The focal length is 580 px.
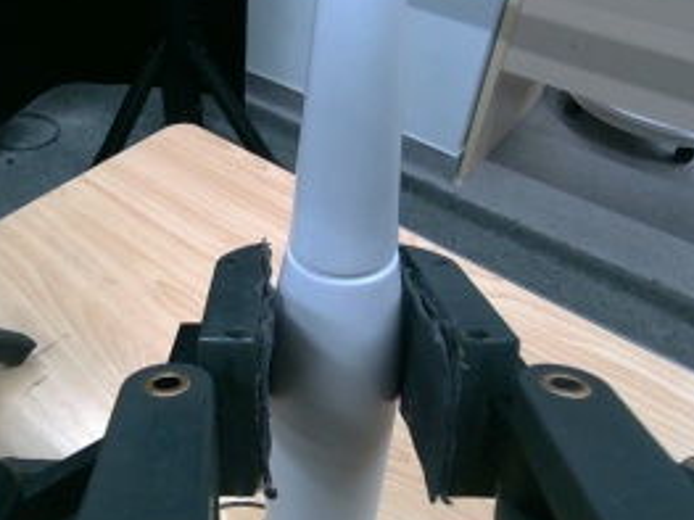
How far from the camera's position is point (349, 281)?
8.5 cm

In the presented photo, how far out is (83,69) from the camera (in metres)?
1.601

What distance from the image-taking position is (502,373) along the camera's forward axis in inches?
3.03

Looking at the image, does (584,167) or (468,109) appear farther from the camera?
(584,167)

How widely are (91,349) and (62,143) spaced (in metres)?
1.349

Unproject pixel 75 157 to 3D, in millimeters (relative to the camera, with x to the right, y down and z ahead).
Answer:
(-745, -283, 1495)

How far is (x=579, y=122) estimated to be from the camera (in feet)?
5.956

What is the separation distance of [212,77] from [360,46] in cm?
143.3

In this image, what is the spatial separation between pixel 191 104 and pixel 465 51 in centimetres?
70.7

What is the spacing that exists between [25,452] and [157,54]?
1259 millimetres

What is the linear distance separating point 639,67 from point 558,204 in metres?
0.406

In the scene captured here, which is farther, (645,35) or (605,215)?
(605,215)

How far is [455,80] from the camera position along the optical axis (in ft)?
4.619

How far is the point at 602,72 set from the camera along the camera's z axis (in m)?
1.236

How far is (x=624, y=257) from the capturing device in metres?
1.403

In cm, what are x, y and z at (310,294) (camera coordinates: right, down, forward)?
(-0.6, 0.5, 8.6)

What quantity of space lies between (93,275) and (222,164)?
0.176 meters

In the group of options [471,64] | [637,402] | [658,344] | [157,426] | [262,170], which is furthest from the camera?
[471,64]

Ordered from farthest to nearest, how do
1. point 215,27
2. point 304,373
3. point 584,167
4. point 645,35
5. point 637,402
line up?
point 584,167
point 215,27
point 645,35
point 637,402
point 304,373

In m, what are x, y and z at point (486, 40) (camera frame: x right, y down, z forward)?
(0.307, -0.488, 1.313)

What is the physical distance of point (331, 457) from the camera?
0.098 m

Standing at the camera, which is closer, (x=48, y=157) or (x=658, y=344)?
(x=658, y=344)

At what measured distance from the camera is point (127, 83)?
176.2 centimetres
